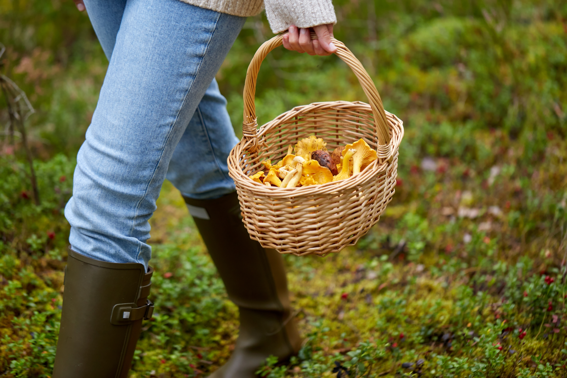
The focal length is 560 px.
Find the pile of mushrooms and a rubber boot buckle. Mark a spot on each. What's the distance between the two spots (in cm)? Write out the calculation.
Pile of mushrooms: pixel (315, 164), depth ≈ 94.0 cm
Rubber boot buckle: pixel (130, 313), depth ≈ 94.9 cm
Gap in the image plane ≈ 39.8 cm
Depth gap = 94.9 - 94.0 = 0.9 cm
Distance = √(gap in the image plane² + depth gap²) = √(39.8² + 0.9²) = 39.8 cm
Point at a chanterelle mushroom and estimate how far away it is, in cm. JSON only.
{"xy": [360, 155], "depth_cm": 95.7}
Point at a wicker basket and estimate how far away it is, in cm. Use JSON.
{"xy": [314, 203], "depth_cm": 85.8}
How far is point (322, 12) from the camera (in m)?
0.824
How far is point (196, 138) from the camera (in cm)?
109.0
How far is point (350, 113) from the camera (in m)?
1.122
